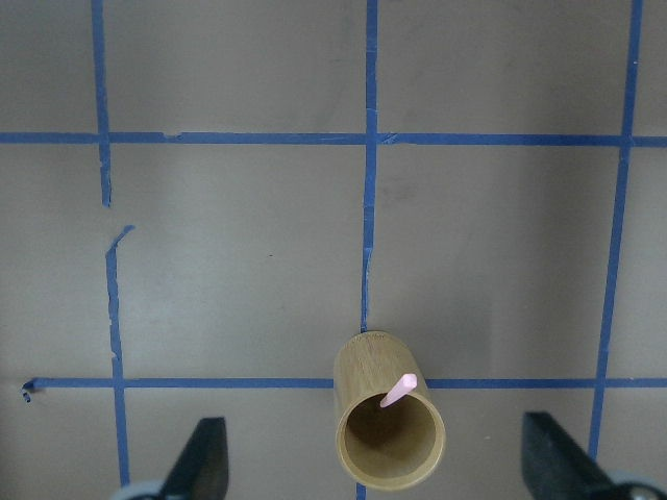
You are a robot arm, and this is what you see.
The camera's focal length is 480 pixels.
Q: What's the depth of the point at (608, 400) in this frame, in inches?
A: 19.2 inches
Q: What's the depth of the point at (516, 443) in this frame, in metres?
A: 0.495 metres
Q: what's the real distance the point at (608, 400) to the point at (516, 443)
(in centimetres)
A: 10.2 centimetres
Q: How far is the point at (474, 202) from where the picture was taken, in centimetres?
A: 45.5 centimetres
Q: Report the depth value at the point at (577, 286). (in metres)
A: 0.469 metres
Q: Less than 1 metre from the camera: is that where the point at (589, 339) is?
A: Yes
